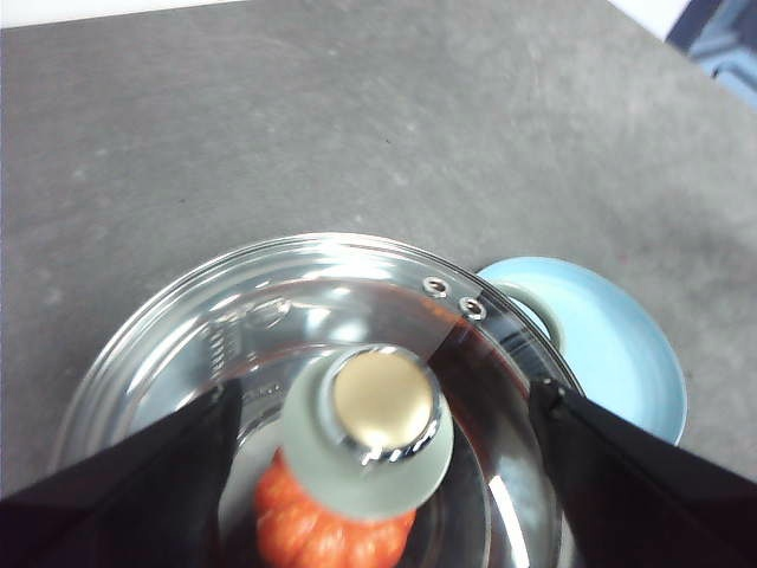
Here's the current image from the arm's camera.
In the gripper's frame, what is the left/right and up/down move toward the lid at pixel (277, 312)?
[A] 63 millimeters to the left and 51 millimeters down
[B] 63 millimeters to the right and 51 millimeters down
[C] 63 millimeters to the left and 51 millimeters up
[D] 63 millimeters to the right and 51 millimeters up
A

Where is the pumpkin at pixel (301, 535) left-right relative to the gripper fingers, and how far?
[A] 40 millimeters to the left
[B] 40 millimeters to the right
A

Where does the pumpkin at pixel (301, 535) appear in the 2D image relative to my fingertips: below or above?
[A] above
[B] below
B

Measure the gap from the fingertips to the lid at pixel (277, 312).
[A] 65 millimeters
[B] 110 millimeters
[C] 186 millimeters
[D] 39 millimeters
C

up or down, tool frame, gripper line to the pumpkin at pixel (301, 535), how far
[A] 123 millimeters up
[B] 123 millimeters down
B

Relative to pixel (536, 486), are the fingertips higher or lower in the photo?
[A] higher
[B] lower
A

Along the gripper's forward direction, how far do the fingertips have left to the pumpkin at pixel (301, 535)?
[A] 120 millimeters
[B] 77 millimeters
B

